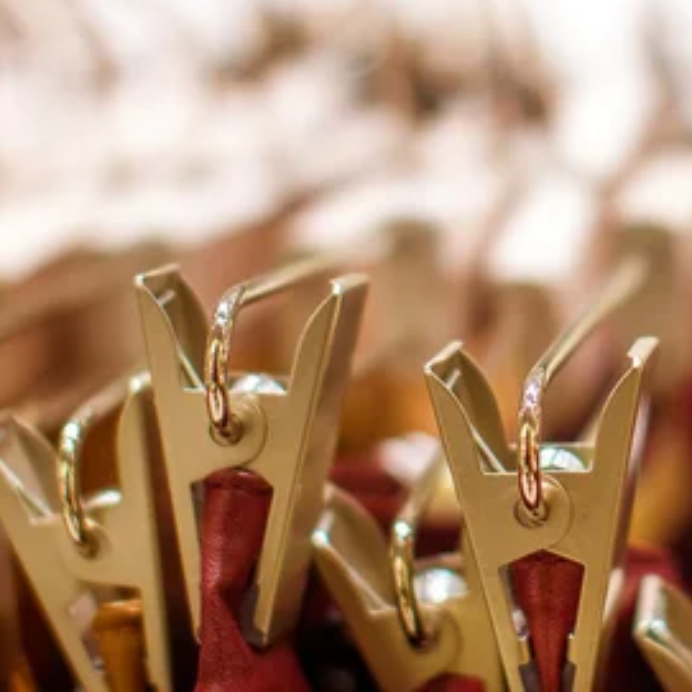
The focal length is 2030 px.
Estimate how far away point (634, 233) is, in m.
0.386
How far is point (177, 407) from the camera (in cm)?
31.6
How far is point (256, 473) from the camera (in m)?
0.317
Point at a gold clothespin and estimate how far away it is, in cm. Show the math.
Location: (248, 425)
Endpoints: (238, 287), (269, 639)
Apparent span = sqrt((269 - 238)^2 + (639 - 287)^2) = 353 px
Physical span: about 5.5 cm
Depth = focal length * physical span / apparent span = 2030 * 5.5 / 353 = 31.6 cm
